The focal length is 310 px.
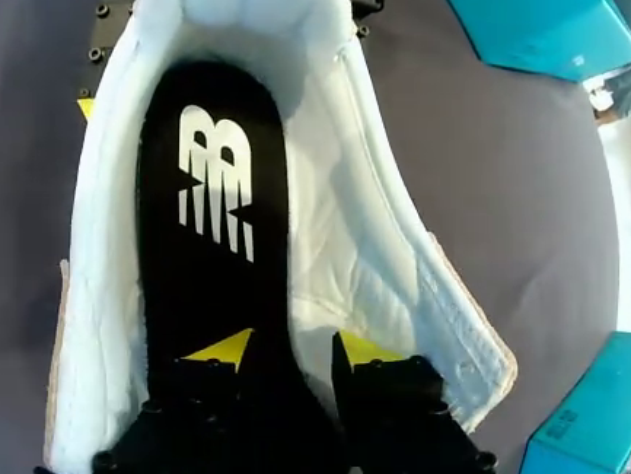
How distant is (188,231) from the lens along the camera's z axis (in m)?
0.106

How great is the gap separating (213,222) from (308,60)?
0.066 metres

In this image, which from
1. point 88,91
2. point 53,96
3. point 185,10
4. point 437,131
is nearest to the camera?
point 185,10

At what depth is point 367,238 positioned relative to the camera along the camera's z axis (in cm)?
8.7

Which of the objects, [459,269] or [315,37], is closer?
[315,37]

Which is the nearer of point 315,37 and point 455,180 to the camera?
point 315,37

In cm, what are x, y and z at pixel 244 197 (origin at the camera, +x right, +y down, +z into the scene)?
(-2.7, -1.5, 11.4)

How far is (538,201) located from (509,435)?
0.775 feet

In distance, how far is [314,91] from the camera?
0.088 m

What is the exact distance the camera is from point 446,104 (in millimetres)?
195

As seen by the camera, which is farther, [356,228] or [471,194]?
[471,194]

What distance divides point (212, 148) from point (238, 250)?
0.040 m

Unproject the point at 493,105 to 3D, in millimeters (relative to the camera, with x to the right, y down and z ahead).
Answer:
(154, -109, 214)

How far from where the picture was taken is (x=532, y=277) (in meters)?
0.222

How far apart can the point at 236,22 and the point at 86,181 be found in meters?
0.059

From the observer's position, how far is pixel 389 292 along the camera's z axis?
8.8cm

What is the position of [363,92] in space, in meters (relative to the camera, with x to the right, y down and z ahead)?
(0.013, -0.039, 0.076)

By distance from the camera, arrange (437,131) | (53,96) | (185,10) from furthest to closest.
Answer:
(437,131) > (53,96) > (185,10)

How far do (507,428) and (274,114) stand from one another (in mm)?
338

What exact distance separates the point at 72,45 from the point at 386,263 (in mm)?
211

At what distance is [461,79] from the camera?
0.203 metres

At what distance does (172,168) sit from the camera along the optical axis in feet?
0.328

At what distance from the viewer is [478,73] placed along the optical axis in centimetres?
21.1
